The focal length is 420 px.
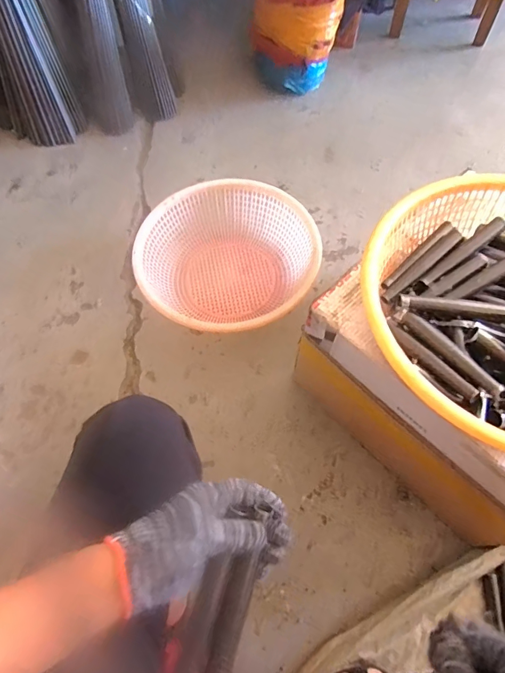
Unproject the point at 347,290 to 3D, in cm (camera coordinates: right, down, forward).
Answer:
(15.1, -7.2, 66.8)

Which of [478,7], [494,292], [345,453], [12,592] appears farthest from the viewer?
[478,7]

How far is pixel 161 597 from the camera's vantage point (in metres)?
0.33

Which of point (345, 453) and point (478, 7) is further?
point (478, 7)

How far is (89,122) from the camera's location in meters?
1.27

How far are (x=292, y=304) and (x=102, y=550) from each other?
24.86 inches

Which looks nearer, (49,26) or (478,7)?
(49,26)

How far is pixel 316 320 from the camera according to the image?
0.66m

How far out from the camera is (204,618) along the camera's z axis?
1.188 feet

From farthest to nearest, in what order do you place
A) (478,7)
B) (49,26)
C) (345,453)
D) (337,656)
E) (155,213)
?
1. (478,7)
2. (49,26)
3. (155,213)
4. (345,453)
5. (337,656)

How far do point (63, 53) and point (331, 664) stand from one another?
1.57m

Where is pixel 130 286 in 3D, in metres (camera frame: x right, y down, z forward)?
(-0.299, -0.123, 1.031)

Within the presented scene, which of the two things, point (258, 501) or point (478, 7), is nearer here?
point (258, 501)

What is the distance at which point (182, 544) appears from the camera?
32.3 cm

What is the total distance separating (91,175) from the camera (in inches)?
47.63

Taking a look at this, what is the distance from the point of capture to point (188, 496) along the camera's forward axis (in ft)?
1.19

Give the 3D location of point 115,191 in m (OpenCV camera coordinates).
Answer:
(-0.379, -0.401, 1.169)

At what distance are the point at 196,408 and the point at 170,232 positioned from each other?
427mm

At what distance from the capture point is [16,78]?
1.19 metres

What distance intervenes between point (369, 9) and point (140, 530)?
1.66m

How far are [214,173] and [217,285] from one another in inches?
15.15

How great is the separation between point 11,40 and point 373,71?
108.3cm

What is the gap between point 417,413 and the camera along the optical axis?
24.73 inches
